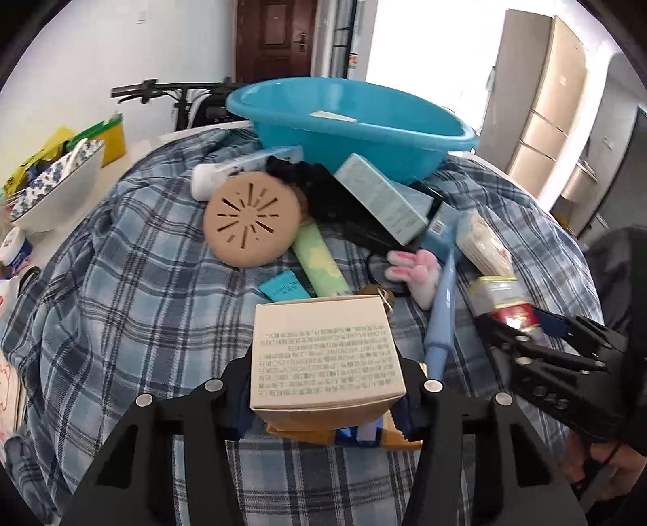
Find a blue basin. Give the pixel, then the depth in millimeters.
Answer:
[348,121], 178 millimeters

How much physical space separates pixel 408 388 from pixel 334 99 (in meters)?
0.48

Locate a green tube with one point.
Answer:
(320, 259)

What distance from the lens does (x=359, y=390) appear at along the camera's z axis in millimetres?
72

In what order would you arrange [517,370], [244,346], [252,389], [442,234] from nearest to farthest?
[252,389], [517,370], [244,346], [442,234]

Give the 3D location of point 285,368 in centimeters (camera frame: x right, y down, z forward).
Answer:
(-1.2, 3.1, 7.7)

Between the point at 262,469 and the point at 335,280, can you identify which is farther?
the point at 335,280

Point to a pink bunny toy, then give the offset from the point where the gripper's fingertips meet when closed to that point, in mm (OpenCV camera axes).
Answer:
(417, 271), offset (71, -36, 48)

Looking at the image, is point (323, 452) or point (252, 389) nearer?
point (252, 389)

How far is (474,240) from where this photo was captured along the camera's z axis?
0.616ft

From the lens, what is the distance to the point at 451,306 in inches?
6.43

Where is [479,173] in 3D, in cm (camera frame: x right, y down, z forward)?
(27.2, -17.2, 34.4)

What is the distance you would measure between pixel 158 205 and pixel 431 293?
0.861 ft

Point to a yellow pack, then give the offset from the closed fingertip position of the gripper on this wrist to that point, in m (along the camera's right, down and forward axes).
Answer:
(320,435), offset (-0.001, 0.047, -0.024)

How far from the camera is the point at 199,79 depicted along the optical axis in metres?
1.55

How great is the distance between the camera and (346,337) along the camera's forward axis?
0.09m

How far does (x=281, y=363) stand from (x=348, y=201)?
0.16 metres

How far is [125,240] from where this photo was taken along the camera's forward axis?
0.531 feet

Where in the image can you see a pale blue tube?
[441, 316]

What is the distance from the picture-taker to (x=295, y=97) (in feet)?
1.18

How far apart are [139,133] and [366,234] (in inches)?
53.51

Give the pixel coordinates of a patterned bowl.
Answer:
[57, 182]

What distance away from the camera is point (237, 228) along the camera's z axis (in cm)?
18.8
